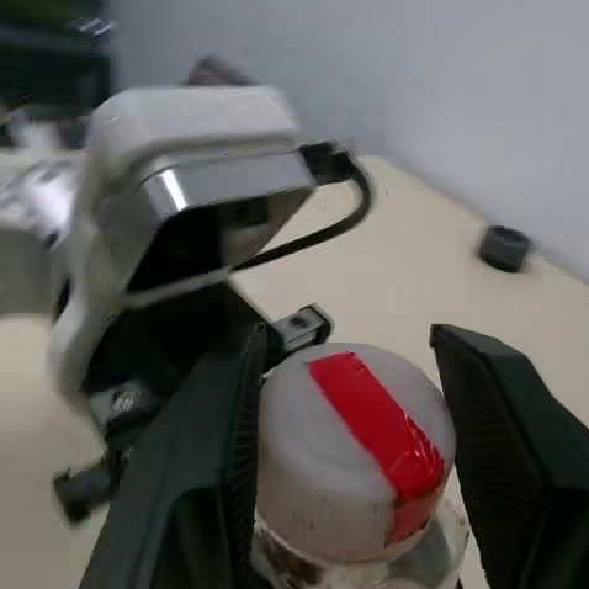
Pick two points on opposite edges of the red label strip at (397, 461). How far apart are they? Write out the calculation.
Actual size ≈ 3.3 cm
Edge pixels: (346, 352), (426, 521)
Apparent size = √((426 - 346)² + (521 - 352)²) = 187 px
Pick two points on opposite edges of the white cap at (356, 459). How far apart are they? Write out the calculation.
Actual size ≈ 3.9 cm
Edge pixels: (354, 563), (360, 346)
Apparent size = √((360 - 354)² + (563 - 346)²) = 217 px
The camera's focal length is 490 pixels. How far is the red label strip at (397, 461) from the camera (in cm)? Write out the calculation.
Distance from the camera = focal length · actual size / apparent size = 490 · 3.3 / 187 = 8.6 cm
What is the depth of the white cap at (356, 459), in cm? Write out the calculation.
Distance from the camera = focal length · actual size / apparent size = 490 · 3.9 / 217 = 8.8 cm
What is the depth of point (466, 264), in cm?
62.3
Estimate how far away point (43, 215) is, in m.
0.168
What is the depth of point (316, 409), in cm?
8.8
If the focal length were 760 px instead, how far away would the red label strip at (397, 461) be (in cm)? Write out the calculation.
Distance from the camera = focal length · actual size / apparent size = 760 · 3.3 / 187 = 13.4 cm
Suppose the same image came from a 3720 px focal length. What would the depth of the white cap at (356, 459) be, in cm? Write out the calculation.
Distance from the camera = focal length · actual size / apparent size = 3720 · 3.9 / 217 = 66.9 cm
